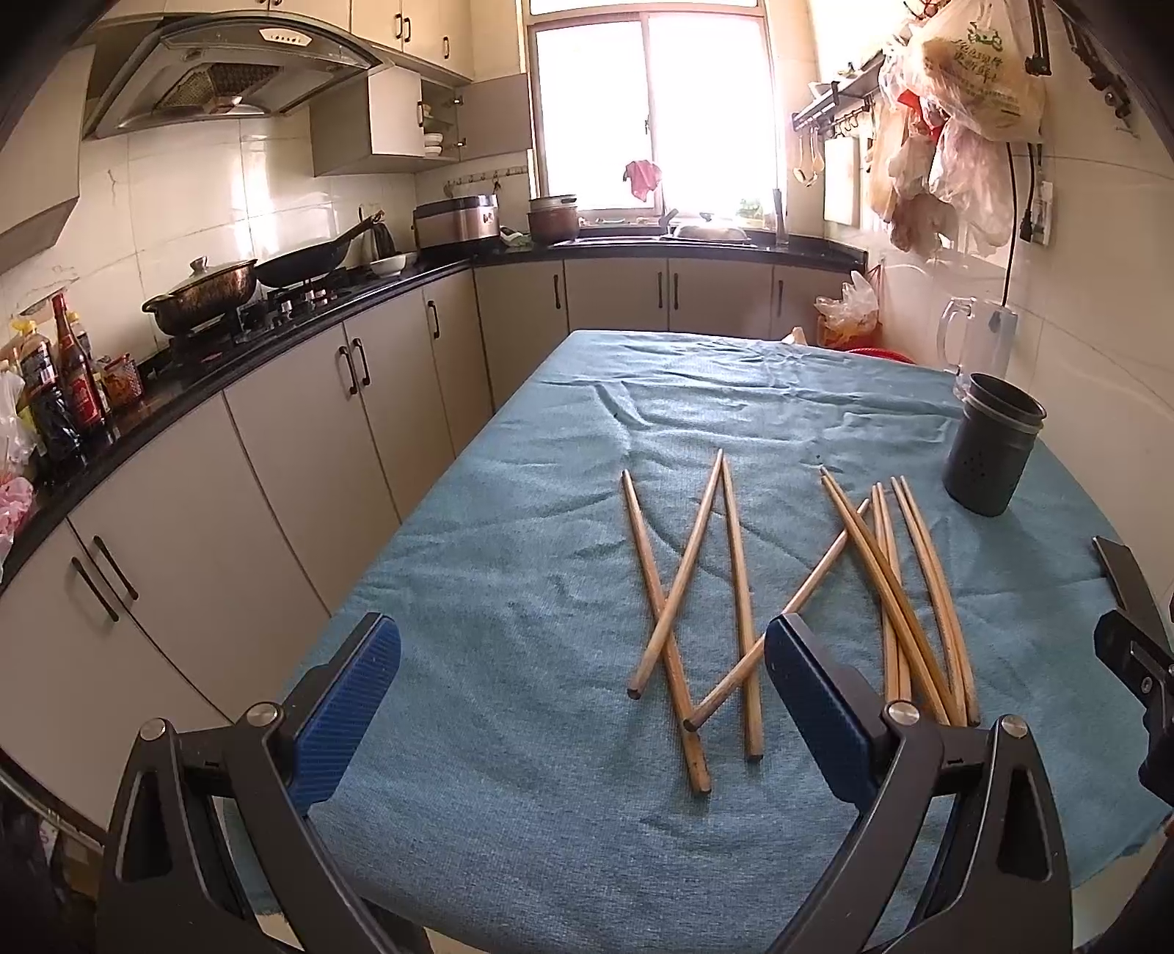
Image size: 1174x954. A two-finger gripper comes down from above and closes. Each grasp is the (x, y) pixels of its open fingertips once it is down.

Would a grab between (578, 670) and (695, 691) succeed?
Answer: No

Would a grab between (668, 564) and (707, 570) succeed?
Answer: Yes

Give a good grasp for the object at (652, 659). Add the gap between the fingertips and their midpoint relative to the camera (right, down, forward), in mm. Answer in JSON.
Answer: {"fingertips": [[666, 554], [713, 565]], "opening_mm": 29, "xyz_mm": [62, 42, 260]}

